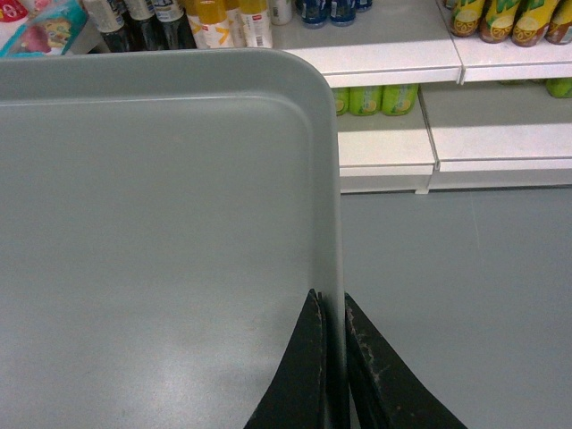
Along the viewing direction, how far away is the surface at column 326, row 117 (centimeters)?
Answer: About 12.5 cm
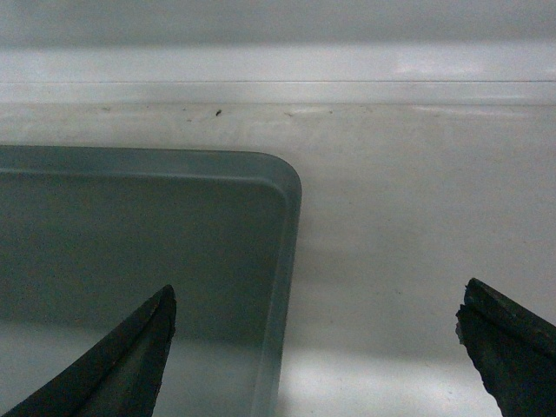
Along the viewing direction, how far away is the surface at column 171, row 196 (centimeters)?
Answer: About 21.9 cm
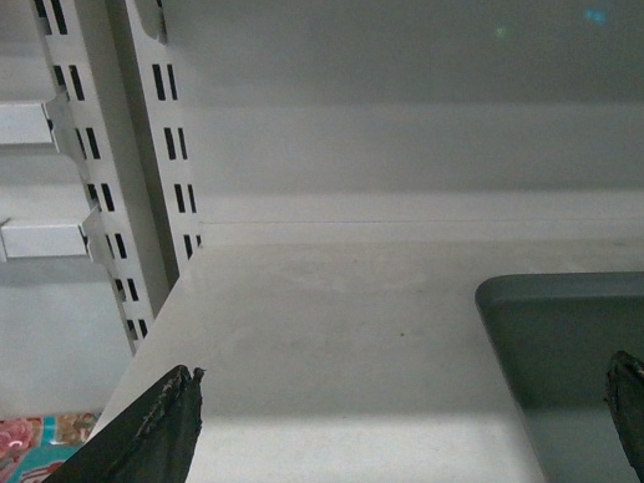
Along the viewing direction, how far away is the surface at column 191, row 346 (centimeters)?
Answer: About 34.4 cm
